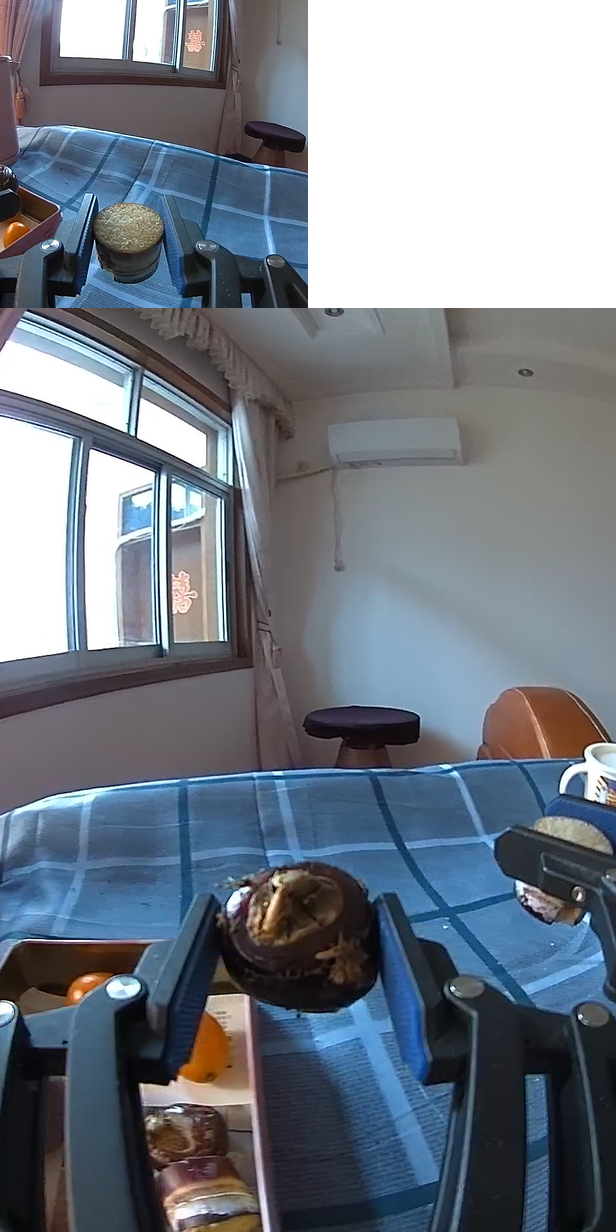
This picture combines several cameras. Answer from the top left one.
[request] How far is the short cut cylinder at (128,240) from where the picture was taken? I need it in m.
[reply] 0.096 meters
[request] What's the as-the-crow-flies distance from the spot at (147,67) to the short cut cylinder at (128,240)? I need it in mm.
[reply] 1658 millimeters
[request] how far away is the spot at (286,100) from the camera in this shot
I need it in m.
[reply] 2.117 meters
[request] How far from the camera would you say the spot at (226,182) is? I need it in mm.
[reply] 401 millimeters
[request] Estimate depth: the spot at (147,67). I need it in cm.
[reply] 161.6 centimeters
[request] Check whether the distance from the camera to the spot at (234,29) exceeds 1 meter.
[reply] yep
